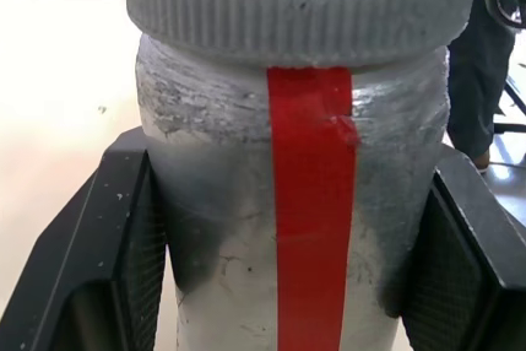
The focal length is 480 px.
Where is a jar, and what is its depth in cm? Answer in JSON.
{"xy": [293, 215], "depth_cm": 6.2}
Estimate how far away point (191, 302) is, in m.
0.078
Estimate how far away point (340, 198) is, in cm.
6.1
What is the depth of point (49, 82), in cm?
41.2
